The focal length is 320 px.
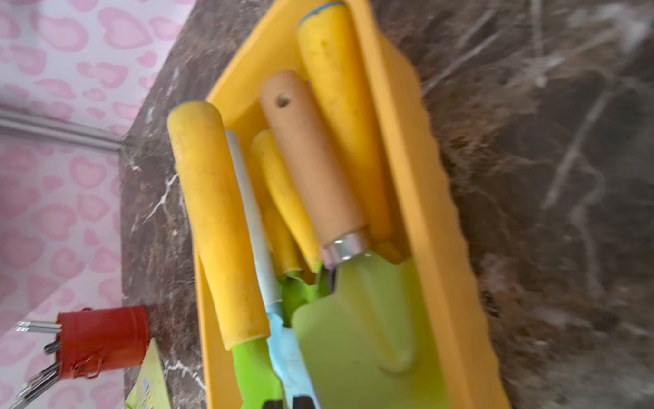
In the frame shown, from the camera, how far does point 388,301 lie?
131 mm

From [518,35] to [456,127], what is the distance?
40 mm

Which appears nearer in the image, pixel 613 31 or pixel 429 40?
pixel 613 31

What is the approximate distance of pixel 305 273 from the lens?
0.20 meters

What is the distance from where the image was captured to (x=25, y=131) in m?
0.56

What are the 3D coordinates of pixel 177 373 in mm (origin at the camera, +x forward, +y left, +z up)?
(370, 193, -202)

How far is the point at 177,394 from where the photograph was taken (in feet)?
1.20

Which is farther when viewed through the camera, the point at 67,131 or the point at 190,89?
the point at 67,131

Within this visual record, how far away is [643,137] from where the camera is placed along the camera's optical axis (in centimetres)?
13.0

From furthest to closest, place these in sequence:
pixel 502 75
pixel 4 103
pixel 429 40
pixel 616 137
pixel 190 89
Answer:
pixel 4 103 → pixel 190 89 → pixel 429 40 → pixel 502 75 → pixel 616 137

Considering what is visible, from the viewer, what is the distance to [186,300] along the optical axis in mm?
366

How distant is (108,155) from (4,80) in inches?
8.57

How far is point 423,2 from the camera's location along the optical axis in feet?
0.63

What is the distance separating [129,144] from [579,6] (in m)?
0.67

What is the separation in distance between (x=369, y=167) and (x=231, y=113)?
0.406 ft

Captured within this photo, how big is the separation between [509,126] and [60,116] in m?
0.76

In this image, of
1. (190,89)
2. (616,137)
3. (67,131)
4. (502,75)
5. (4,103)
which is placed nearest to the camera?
(616,137)

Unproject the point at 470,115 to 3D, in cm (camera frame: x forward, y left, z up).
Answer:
(16.9, -6.6, 3.8)

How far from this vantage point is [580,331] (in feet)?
0.43

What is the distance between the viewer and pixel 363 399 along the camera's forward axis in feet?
0.41

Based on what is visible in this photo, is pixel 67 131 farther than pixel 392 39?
Yes

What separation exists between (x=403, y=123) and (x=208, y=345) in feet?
0.55

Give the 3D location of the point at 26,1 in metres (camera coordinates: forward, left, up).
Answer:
(0.394, 0.401, 0.253)
